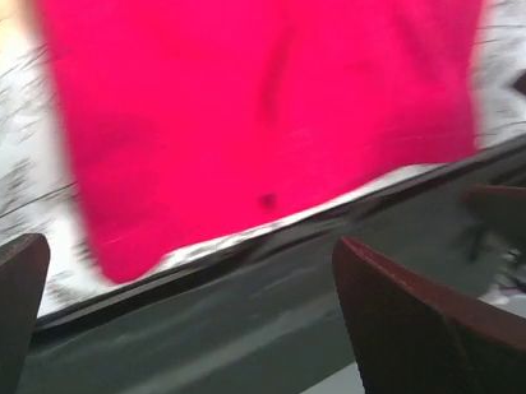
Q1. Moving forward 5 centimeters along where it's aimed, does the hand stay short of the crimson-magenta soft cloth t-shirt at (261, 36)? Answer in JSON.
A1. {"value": true}

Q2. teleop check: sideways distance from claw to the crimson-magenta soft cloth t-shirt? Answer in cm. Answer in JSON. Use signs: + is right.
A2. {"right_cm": 2.7}

